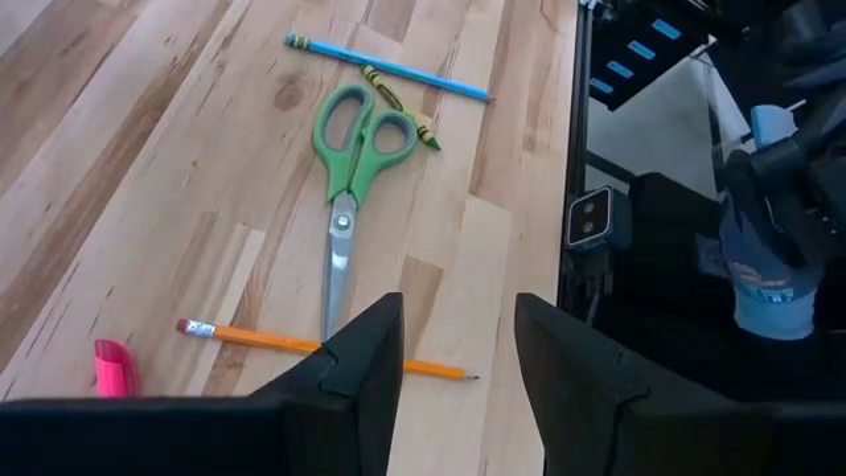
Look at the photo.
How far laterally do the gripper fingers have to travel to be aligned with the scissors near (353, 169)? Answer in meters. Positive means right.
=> -0.064
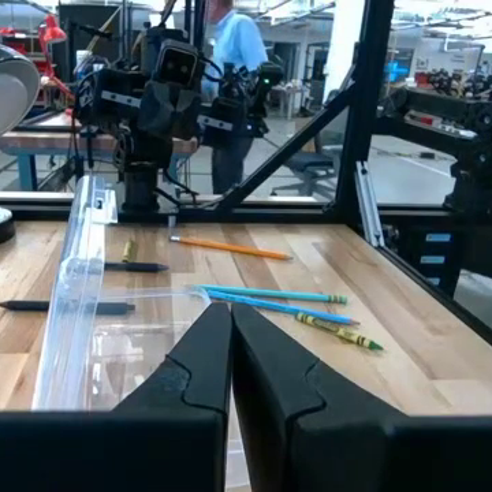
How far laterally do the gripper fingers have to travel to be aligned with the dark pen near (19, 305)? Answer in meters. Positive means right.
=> -0.199
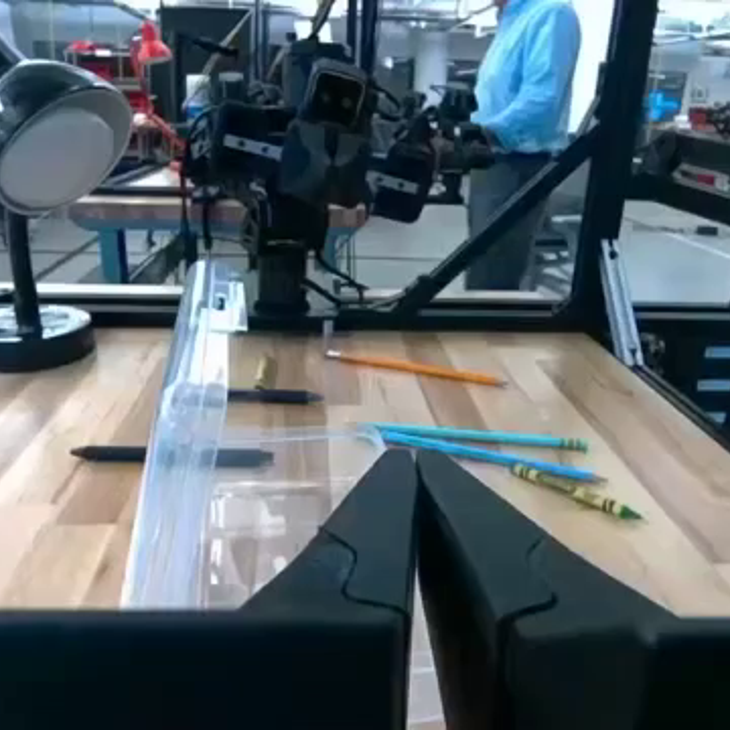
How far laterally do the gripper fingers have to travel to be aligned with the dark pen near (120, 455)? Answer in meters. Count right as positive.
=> -0.185
